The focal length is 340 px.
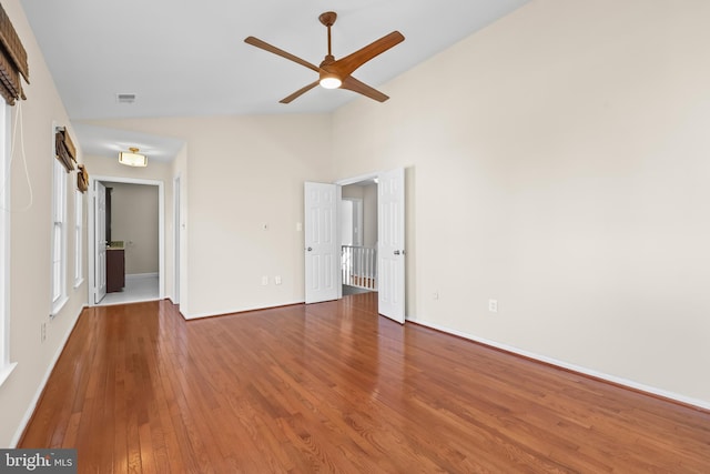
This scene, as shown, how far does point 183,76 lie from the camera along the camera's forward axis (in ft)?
10.8

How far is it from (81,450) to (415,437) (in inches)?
72.4

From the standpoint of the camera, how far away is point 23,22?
6.89 ft

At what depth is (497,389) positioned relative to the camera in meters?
2.60

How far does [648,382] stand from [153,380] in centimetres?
378

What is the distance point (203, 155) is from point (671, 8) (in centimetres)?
496

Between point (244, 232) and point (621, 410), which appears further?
point (244, 232)

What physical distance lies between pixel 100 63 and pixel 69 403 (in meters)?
2.63

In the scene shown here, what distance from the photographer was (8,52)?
1632 millimetres

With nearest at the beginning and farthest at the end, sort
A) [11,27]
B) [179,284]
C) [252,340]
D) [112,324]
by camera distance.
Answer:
[11,27] → [252,340] → [112,324] → [179,284]

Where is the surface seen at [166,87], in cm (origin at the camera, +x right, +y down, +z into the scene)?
(-192, -153, 348)

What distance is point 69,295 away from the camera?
3.88 metres

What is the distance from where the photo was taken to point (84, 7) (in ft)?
6.94

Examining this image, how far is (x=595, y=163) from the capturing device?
2756mm

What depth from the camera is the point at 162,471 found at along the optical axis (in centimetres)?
169

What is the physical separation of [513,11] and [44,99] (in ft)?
13.6

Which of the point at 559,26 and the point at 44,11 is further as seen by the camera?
the point at 559,26

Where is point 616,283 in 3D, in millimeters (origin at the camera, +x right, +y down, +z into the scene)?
(2040, 364, 2660)

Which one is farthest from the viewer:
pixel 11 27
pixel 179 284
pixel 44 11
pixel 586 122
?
pixel 179 284

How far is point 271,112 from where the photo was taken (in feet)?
17.0

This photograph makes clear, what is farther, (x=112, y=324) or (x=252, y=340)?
(x=112, y=324)

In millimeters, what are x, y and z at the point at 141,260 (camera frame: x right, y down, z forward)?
(-5454, 595, 8703)

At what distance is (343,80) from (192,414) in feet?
8.99
